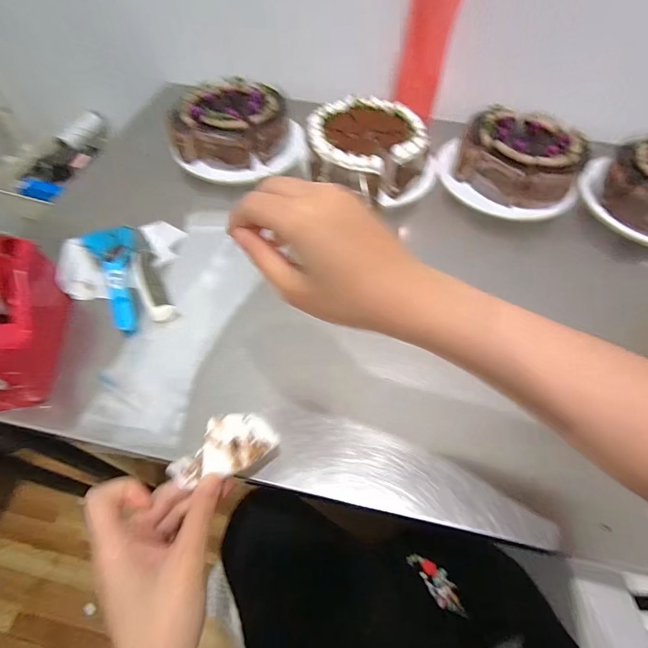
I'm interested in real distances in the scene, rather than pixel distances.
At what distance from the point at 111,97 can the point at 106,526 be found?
1.157 meters

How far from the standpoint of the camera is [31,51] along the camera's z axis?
0.857 metres

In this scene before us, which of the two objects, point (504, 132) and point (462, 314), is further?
point (504, 132)

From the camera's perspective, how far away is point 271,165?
589 mm

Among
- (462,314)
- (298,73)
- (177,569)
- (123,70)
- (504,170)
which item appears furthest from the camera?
(298,73)

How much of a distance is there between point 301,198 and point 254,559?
1.577 feet

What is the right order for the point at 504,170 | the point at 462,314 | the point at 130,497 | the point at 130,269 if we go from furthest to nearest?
the point at 504,170, the point at 130,269, the point at 130,497, the point at 462,314

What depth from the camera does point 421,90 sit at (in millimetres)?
586

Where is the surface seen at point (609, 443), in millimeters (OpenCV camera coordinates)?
(163, 68, 208)

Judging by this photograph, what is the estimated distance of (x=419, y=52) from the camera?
1.826 feet

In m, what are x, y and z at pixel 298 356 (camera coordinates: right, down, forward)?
(-0.028, 0.035, 0.399)

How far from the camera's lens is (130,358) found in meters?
0.391

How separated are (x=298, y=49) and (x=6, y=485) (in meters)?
1.423

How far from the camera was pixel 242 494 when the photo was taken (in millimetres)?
535

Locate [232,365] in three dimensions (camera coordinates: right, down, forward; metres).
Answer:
(-0.099, 0.045, 0.397)

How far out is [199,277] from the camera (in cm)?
45.6

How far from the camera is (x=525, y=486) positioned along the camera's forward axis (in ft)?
1.183

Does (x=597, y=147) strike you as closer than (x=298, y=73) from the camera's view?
Yes

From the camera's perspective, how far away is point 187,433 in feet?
1.160

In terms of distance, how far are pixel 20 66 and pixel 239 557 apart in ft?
3.717

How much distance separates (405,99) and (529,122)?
7.75 inches

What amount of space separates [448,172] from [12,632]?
4.437ft
